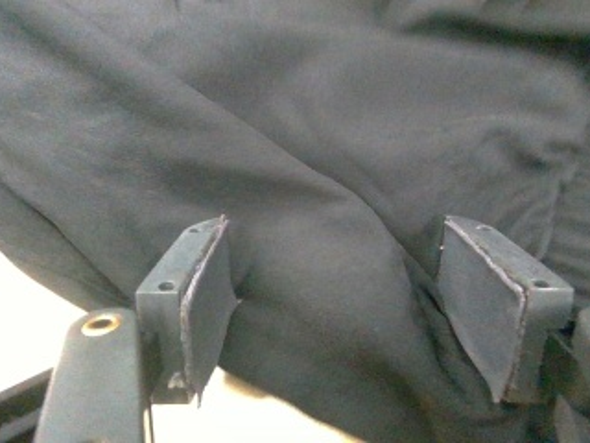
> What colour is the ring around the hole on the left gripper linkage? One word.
Gold
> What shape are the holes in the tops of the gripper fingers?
Small and round
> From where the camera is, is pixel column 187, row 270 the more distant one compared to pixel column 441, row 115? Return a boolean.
False
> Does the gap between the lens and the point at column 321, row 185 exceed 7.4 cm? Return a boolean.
True
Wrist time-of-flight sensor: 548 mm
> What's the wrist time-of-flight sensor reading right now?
548 mm
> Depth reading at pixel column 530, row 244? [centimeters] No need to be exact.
In camera coordinates, pixel column 530, row 244 has a depth of 11 cm.
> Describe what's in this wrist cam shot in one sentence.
An open two-jaw gripper with padded fingers is over a wrinkled piece of dark fabric, with a bright pale surface showing at the lower left.
